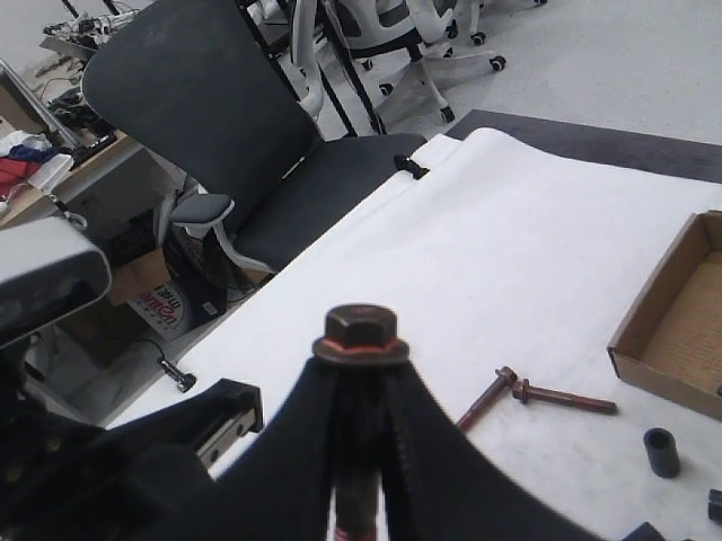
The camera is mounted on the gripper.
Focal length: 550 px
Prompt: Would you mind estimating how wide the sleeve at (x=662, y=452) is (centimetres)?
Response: ~1.8 centimetres

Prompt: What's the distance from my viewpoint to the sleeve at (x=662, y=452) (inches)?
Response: ~13.6 inches

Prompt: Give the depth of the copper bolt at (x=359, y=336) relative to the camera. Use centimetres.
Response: ~10.6 centimetres

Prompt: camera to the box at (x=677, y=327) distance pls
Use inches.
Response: ~16.9 inches

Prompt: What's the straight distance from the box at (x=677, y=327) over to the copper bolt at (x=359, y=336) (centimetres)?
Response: ~40.8 centimetres

